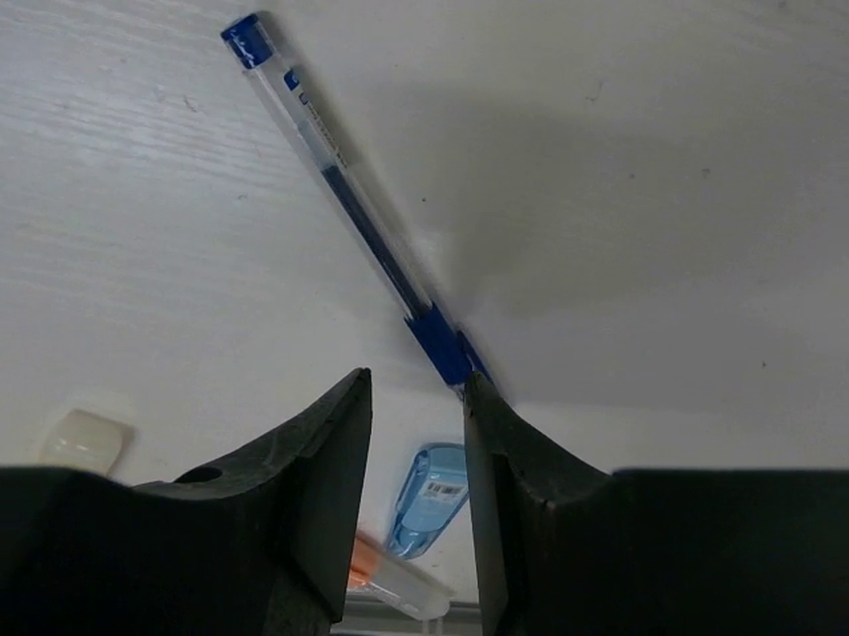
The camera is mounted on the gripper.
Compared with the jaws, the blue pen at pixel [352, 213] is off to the left.
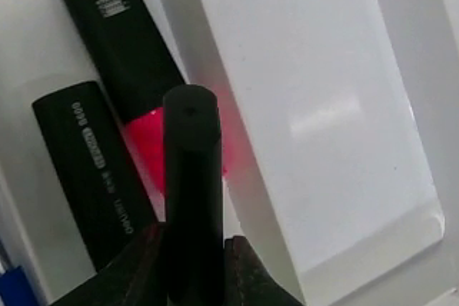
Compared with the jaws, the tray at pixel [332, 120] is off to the right.
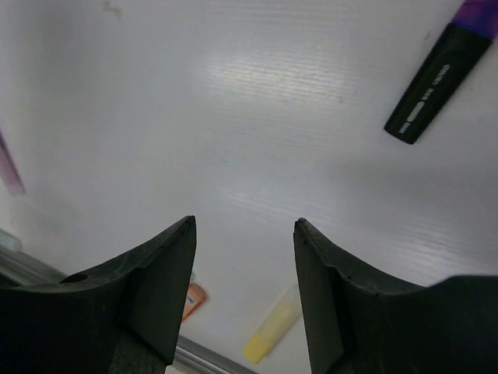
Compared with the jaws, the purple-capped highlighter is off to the right.
